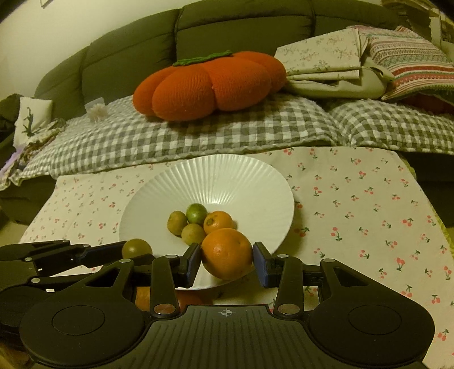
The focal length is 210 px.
Operator: Can you tell how far the white plate at (241,186) is from the camera, in cm? Reply in plain English.
Robot: I'd estimate 28.5cm.
Operator: Can you tell how far the green fruit at (177,222) is from the camera, in cm? Reply in plain English.
Robot: I'd estimate 24.2cm.
Operator: Can you tell how far the orange pumpkin cushion at (188,90) is from the camera, in cm? Reply in plain English.
Robot: I'd estimate 34.2cm.
Operator: What's the grasp width for the green fruit at (177,222), in cm? Reply in plain English.
Robot: Close to 2.2cm.
